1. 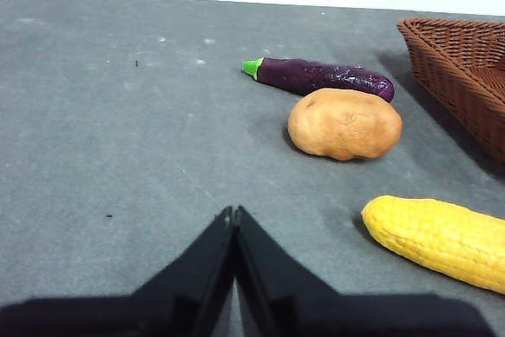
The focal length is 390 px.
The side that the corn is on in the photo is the right.
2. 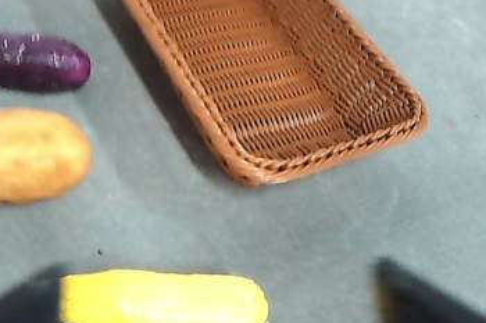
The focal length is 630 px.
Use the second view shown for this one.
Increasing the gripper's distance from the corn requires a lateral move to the right.
